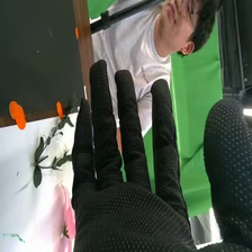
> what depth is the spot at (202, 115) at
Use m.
1.337 meters.
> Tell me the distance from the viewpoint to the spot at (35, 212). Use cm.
15.9 centimeters from the camera.
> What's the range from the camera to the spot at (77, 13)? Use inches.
It's about 14.5 inches away.
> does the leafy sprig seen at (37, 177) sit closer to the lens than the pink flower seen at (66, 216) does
yes
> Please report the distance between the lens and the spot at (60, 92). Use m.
About 0.239 meters.
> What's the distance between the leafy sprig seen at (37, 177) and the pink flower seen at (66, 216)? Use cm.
I'd say 6.5 centimeters.
